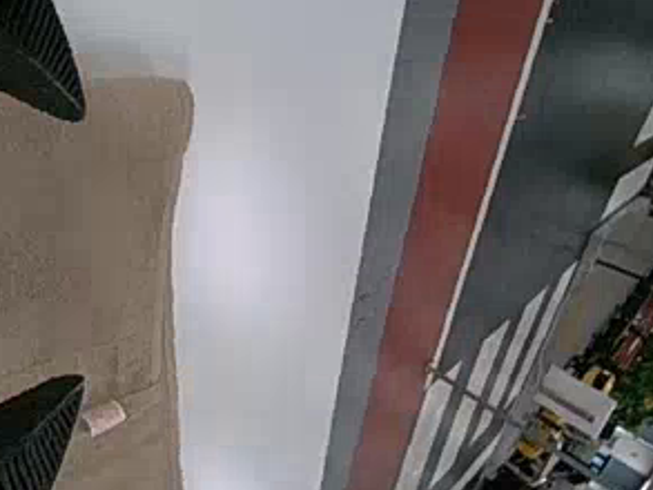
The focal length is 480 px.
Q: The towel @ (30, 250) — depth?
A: 0.268 m
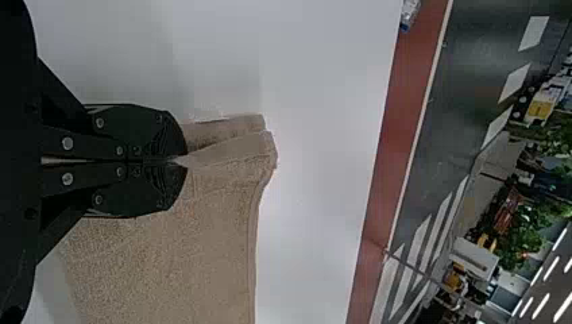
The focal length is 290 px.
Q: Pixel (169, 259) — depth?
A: 0.256 m
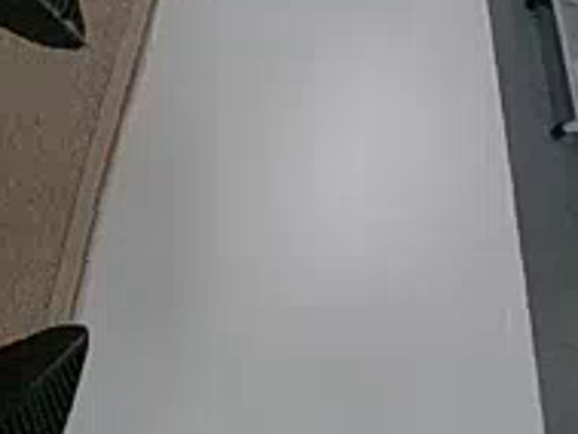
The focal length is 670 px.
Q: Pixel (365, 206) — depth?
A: 0.385 m
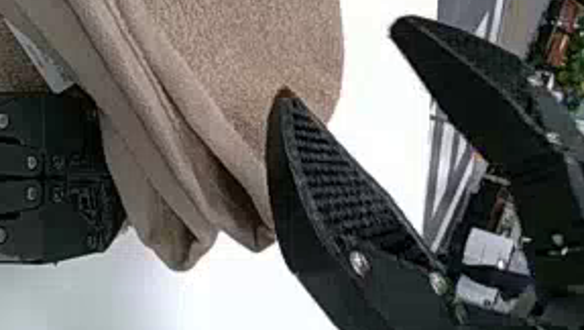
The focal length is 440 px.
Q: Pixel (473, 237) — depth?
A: 8.373 m
